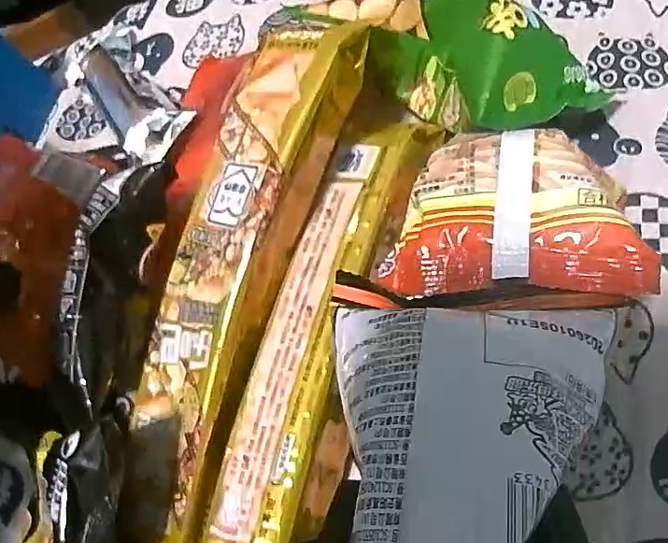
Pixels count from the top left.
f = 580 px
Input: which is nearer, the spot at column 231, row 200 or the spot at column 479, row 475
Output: the spot at column 479, row 475
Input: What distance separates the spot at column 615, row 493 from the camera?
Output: ~6.6 in
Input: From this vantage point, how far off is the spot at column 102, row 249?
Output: ~8.3 in
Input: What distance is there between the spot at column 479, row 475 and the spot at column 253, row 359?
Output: ~4.7 in
